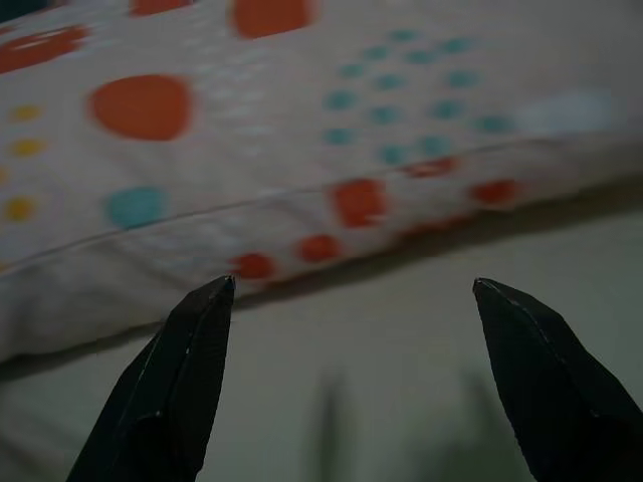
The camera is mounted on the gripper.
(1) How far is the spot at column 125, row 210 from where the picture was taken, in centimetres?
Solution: 21.9 centimetres.
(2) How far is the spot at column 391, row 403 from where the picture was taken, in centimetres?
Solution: 22.6 centimetres.
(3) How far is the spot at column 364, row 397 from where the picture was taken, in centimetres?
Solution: 23.0 centimetres.
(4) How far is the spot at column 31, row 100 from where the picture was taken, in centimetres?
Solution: 24.4 centimetres.
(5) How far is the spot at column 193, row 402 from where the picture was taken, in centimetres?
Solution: 7.6 centimetres.
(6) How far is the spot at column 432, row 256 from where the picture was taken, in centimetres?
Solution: 28.4 centimetres.
